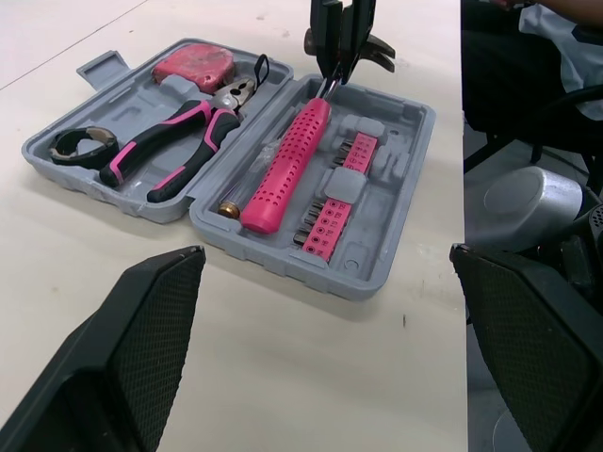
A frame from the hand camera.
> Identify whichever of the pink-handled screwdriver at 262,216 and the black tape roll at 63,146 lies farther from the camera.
The black tape roll
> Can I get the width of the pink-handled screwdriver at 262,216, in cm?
2.1cm
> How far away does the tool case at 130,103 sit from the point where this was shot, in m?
0.289m
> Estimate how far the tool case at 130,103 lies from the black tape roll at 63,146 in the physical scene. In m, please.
0.067m
